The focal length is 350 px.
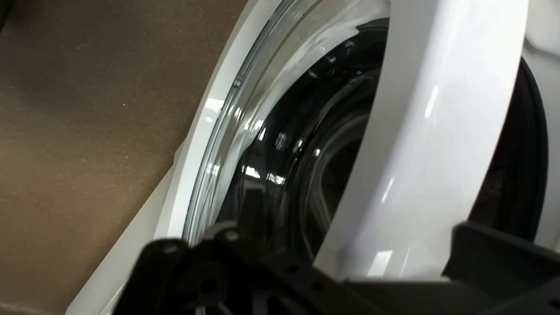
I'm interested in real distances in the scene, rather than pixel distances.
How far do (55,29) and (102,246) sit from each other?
1.909 feet

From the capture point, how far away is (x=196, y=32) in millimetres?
729

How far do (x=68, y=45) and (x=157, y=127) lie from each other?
0.232 meters

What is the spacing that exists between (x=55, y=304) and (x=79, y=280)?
0.433 feet

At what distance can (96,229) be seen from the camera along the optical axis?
942mm

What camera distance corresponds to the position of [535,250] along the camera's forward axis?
0.108 metres

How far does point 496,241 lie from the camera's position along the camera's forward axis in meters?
0.124

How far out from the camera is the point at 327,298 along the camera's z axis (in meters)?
0.080

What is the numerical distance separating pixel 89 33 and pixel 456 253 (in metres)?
0.761

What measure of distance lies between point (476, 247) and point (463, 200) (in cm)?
2.0

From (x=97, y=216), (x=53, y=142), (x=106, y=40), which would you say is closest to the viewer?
(x=106, y=40)

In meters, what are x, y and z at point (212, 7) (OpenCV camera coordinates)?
(-0.136, -0.303, 0.711)

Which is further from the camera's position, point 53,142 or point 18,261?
point 18,261

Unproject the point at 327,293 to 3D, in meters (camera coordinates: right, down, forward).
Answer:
(0.011, 0.033, 0.082)

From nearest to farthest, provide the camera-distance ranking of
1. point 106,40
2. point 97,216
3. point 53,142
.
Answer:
point 106,40
point 53,142
point 97,216

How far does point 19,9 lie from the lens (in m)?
0.652

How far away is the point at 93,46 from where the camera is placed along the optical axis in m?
0.704

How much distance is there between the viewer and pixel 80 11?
669mm

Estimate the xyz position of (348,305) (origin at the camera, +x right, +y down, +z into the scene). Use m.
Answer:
(0.015, 0.033, 0.076)

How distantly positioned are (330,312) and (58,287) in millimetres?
1219

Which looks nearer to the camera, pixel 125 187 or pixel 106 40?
pixel 106 40

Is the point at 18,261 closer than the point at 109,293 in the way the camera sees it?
No

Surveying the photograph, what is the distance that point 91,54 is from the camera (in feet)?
2.333
